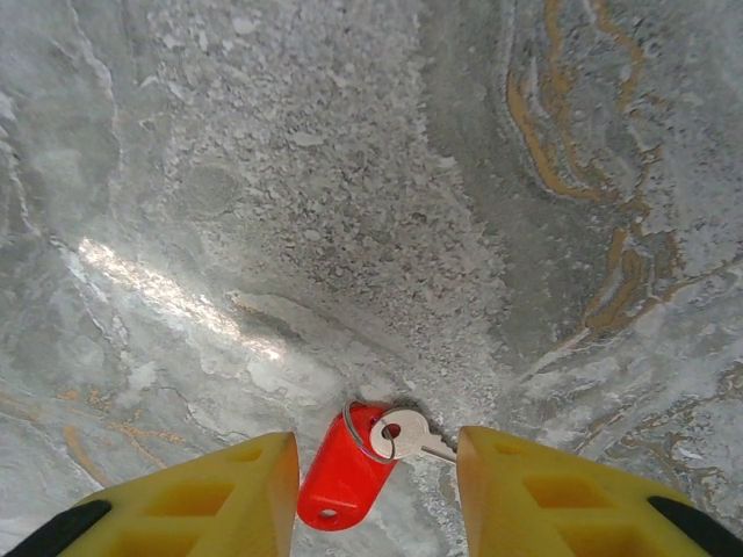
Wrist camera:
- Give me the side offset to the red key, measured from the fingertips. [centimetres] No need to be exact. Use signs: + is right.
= -1
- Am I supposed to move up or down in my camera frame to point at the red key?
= down
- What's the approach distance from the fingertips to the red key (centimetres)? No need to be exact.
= 2
